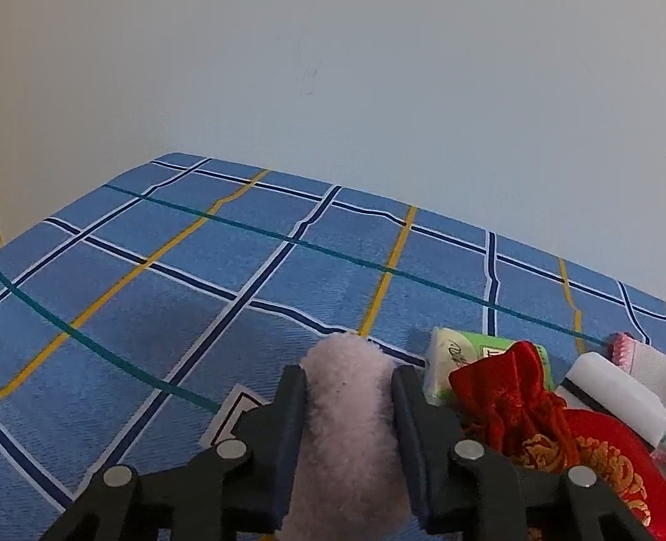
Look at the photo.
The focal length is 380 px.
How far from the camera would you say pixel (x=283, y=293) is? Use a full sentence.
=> As far as I can tell, pixel (x=283, y=293) is 23.8 cm from the camera.
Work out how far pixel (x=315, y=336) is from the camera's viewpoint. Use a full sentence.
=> The distance between the camera and pixel (x=315, y=336) comes out to 21.1 cm.
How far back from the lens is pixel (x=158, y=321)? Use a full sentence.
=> The depth of pixel (x=158, y=321) is 20.2 cm.
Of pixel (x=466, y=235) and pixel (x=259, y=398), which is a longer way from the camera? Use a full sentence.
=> Between pixel (x=466, y=235) and pixel (x=259, y=398), the object deeper in the scene is pixel (x=466, y=235).
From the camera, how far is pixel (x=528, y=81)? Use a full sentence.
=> The range from the camera to pixel (x=528, y=81) is 26.1 cm.
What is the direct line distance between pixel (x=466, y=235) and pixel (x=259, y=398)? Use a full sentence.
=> The real-world distance between pixel (x=466, y=235) and pixel (x=259, y=398) is approximately 23.9 cm.
